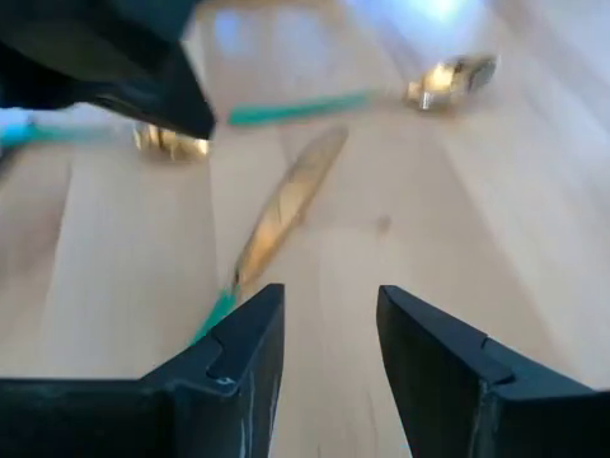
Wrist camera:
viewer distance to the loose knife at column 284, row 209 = 23.0 cm
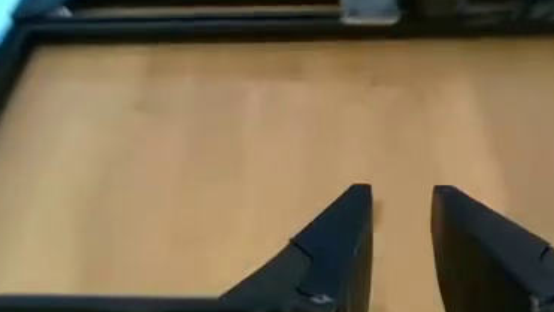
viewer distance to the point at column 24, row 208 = 35.5 cm
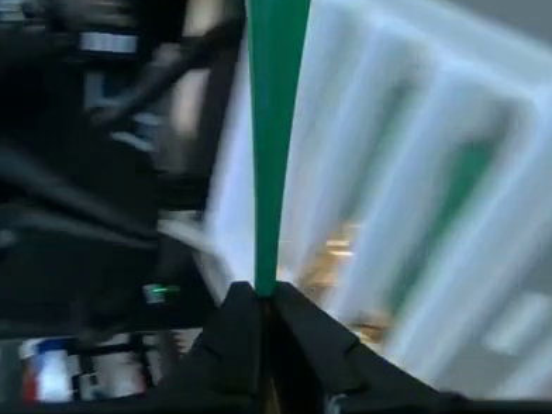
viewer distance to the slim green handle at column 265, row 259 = 9.3 cm
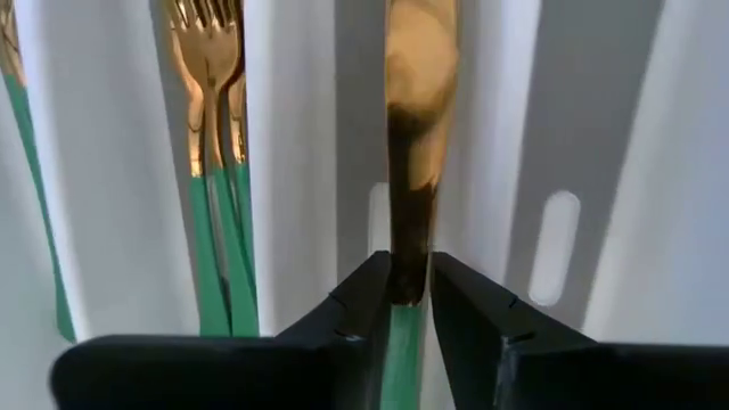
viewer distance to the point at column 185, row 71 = 11.0 cm
